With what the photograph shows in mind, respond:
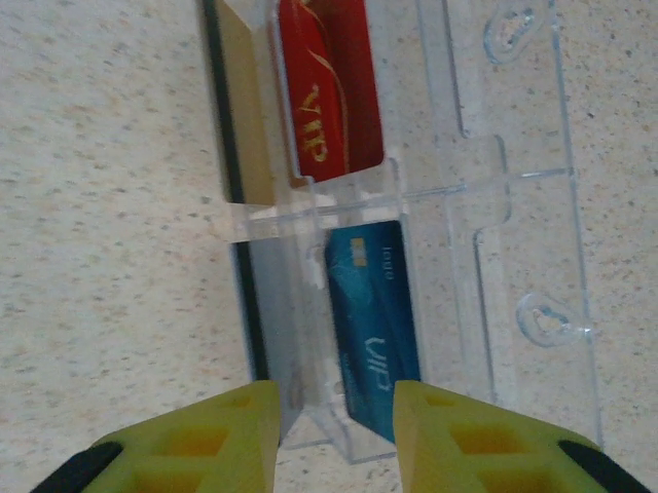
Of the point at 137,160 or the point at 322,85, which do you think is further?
the point at 137,160

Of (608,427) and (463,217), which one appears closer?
(463,217)

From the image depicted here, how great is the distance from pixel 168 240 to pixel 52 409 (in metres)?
0.092

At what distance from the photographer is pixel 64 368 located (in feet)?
0.596

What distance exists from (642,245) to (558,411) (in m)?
0.113

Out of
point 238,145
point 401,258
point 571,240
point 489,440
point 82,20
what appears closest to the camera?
point 489,440

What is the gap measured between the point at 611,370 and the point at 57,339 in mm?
302

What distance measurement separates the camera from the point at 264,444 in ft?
0.249

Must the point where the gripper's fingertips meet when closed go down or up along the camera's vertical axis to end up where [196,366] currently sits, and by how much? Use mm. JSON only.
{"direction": "down", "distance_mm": 21}

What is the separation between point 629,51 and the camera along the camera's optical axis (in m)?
0.240

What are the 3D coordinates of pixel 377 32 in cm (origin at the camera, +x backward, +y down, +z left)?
(-20.8, -11.4, -2.5)

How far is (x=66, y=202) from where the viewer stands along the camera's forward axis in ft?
0.591

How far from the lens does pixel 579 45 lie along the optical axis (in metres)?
0.233

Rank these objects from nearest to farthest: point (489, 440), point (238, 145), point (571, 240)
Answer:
point (489, 440) → point (238, 145) → point (571, 240)

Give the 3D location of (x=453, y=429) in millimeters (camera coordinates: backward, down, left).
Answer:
(-69, 31, -21)

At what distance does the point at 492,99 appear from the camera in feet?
0.729

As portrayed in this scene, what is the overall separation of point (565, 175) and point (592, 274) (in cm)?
6.2

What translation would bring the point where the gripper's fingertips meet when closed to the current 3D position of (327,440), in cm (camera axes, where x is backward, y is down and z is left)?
(-11.4, 6.3, 0.3)

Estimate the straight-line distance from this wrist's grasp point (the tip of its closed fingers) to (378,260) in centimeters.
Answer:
6.1

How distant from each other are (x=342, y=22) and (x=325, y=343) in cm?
13.8

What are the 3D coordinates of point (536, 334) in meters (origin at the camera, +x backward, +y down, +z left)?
(-0.231, 0.048, -0.119)

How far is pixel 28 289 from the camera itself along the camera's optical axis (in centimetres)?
17.8

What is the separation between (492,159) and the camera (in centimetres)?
22.3

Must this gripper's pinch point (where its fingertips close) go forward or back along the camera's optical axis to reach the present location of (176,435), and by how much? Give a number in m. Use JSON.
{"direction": "back", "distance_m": 0.023}

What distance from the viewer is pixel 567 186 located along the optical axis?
0.764ft

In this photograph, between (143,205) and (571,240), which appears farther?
(571,240)

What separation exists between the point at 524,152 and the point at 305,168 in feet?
0.455
